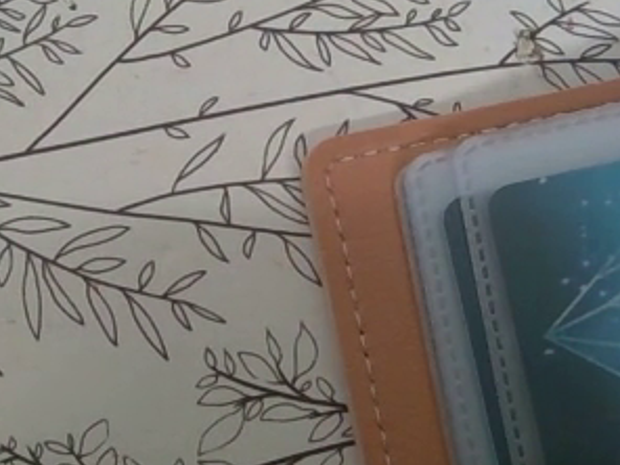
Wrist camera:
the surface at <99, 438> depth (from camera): 10 cm
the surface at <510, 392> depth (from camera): 10 cm
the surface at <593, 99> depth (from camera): 11 cm
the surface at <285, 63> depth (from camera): 11 cm
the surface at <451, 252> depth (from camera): 10 cm
